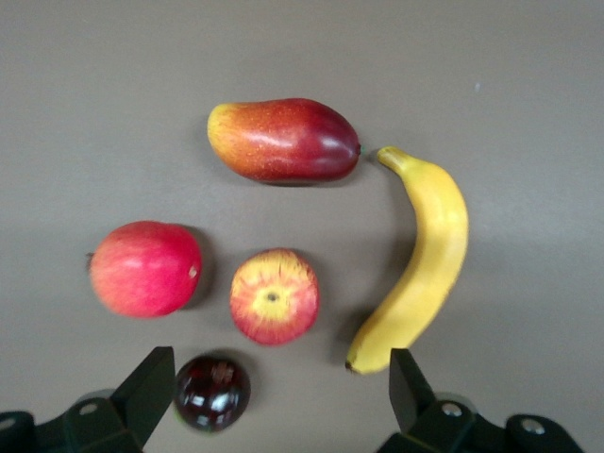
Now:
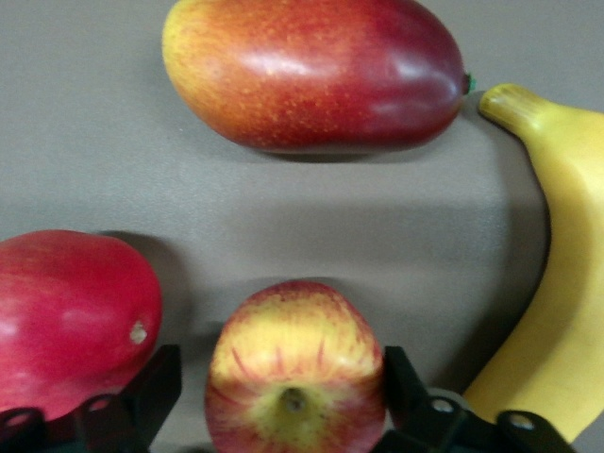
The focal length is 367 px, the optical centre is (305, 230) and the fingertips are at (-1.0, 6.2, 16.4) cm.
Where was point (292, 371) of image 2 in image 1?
[267, 283]
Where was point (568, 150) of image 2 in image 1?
[417, 182]
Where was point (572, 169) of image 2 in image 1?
[418, 192]
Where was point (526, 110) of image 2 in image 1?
[398, 161]
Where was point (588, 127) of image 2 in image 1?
[426, 171]
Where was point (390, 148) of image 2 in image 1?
[323, 180]
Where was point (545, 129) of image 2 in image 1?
[406, 171]
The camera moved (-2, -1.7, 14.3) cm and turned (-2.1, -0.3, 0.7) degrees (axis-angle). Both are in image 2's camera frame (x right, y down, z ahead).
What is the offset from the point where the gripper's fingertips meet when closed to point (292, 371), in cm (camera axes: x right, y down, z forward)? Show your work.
In image 1: (267, 283)
Lens distortion: small
Corrected for the turn = (267, 283) rotated by (2.1, 0.3, -0.7) degrees = (270, 270)
Parallax in y = 270 - 371 = -101 px
Pixels from centre = 270 - 230 = 40 px
Depth = (focal length * move down - pixels from centre * move ahead) / parallax = (367 * (-1.7) - 40 * 14.3) / (-101) = (-623.9 - 572) / (-101) = -1195.9 / (-101) = 11.8 cm
Right of the camera = (x - centre x) * depth / focal length = (292 - 305) * 11.8 / 367 = -0.4 cm
Down from the camera = (y - centre y) * depth / focal length = (371 - 230) * 11.8 / 367 = 4.5 cm
From the fingertips = (right, down, depth) - fingertips = (-0.4, 4.5, 11.8) - (-1.0, 6.2, 16.4) = (0.6, -1.7, -4.6) cm
If I closed now, would that point be between the fingertips? no
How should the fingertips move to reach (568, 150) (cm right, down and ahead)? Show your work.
In image 1: (417, 182)
Lens distortion: small
Corrected for the turn = (417, 182) rotated by (2.1, 0.3, -0.7) degrees = (419, 167)
Parallax in x = 419 - 568 = -149 px
Pixels from centre = 419 - 305 = 114 px
Depth = (focal length * move right - pixels from centre * move ahead) / parallax = (367 * (-2) - 114 * 14.3) / (-149) = (-734 - 1630.2) / (-149) = -2364.2 / (-149) = 15.9 cm
Right of the camera: about 11.6 cm
Down from the camera: about -3.5 cm
From the fingertips = (right, down, depth) - fingertips = (11.6, -3.5, 15.9) - (-1.0, 6.2, 16.4) = (12.6, -9.7, -0.5) cm
If I closed now, would that point be between the fingertips? no
